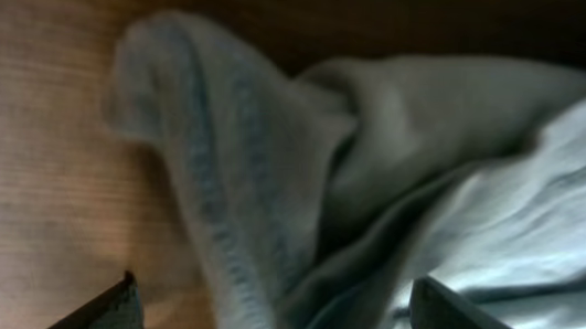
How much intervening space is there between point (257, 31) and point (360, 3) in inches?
0.87

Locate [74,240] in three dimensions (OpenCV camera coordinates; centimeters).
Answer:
(-5.1, 1.8, 8.1)

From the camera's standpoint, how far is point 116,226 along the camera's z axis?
3.26 inches

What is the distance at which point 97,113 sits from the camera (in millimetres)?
69

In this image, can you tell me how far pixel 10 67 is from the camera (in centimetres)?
6.1

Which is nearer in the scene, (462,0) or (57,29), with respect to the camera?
(57,29)

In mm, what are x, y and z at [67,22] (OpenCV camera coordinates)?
(-39, -24, 60)

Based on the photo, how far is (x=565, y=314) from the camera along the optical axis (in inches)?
4.66

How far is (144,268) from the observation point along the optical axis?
0.299 feet

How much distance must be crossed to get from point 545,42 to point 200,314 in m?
0.120

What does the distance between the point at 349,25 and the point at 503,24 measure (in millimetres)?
40

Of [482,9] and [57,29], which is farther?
[482,9]

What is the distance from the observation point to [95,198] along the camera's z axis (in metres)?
0.078

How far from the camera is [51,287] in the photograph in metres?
0.086

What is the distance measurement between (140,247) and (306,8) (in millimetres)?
68

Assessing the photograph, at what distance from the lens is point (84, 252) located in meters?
0.084

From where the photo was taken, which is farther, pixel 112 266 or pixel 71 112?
pixel 112 266

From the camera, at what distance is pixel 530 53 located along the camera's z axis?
3.69 inches

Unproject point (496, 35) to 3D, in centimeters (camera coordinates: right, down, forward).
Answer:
(4.9, -3.1, 8.8)

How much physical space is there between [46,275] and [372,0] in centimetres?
9.8
